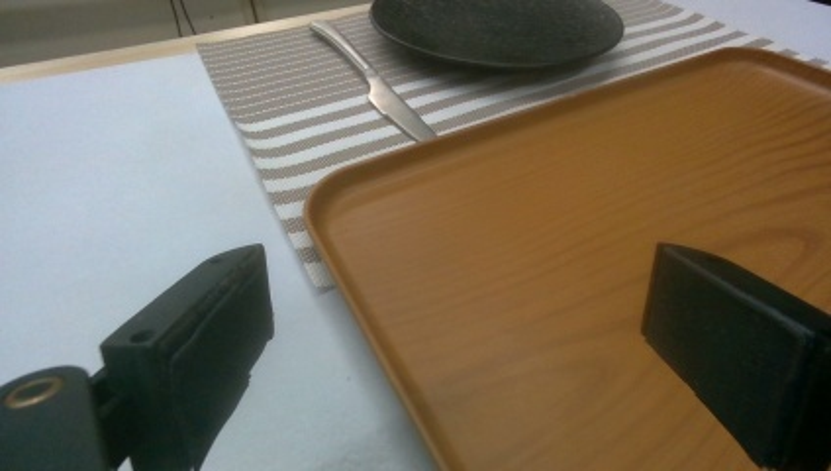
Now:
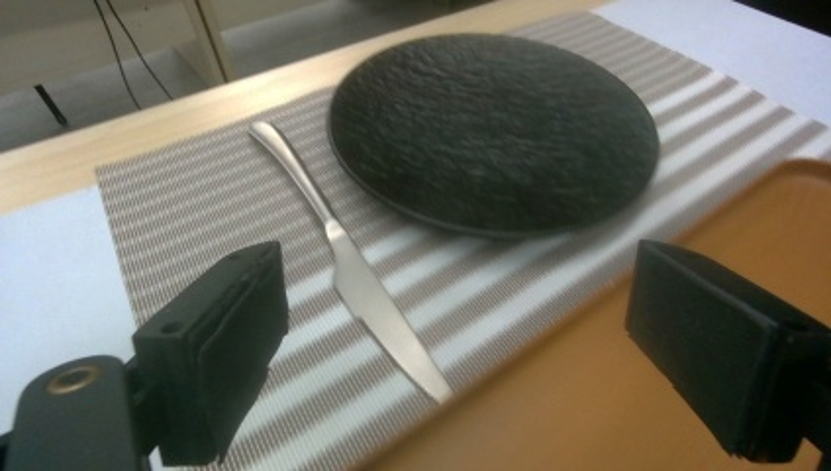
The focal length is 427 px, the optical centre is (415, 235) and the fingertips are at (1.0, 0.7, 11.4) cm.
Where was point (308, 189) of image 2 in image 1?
[354, 54]
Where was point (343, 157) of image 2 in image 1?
[381, 25]
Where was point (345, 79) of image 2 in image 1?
out of view
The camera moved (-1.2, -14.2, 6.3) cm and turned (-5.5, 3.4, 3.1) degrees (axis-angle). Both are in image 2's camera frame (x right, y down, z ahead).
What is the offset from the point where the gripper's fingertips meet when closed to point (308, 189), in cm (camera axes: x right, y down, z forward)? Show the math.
Match in image 1: (354, 54)
Lens distortion: small
With the camera's turn undone = (354, 54) rotated by (5.5, -3.4, -3.1) degrees = (313, 6)
Disparity in y = 6 - 189 = -183 px
Pixels from centre = 6 - 235 = -229 px
Depth = (focal length * move down - pixels from centre * move ahead) / disparity = (427 * (-14.2) - (-229) * 6.3) / (-183) = (-6063.4 - (-1442.7)) / (-183) = -4620.7 / (-183) = 25.2 cm
Right of the camera = (x - centre x) * depth / focal length = (308 - 415) * 25.2 / 427 = -6.3 cm
Down from the camera = (y - centre y) * depth / focal length = (189 - 235) * 25.2 / 427 = -2.7 cm
Offset = (right, down, depth) - fingertips = (-6.3, -2.7, 25.2) - (1.0, 0.7, 11.4) = (-7.3, -3.4, 13.8) cm
Between the fingers? no
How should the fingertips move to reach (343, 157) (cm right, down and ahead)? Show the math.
Match in image 1: (381, 25)
Lens distortion: small
With the camera's turn undone = (381, 25) rotated by (5.5, -3.4, -3.1) degrees = (340, -27)
Disparity in y = -27 - 157 = -184 px
Pixels from centre = -27 - 235 = -262 px
Depth = (focal length * move down - pixels from centre * move ahead) / disparity = (427 * (-14.2) - (-262) * 6.3) / (-184) = (-6063.4 - (-1650.6)) / (-184) = -4412.8 / (-184) = 24.0 cm
Right of the camera = (x - centre x) * depth / focal length = (343 - 415) * 24.0 / 427 = -4.0 cm
Down from the camera = (y - centre y) * depth / focal length = (157 - 235) * 24.0 / 427 = -4.4 cm
Offset = (right, down, depth) - fingertips = (-4.0, -4.4, 24.0) - (1.0, 0.7, 11.4) = (-5.0, -5.1, 12.6) cm
Between the fingers? no
